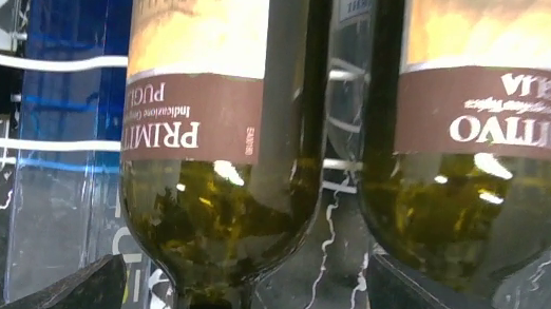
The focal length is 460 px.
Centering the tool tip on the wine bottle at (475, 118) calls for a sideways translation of 2.7 inches to the right.
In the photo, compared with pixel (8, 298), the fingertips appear higher.
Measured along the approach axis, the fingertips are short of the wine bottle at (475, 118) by 0.9 inches.
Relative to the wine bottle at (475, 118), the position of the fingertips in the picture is lower.
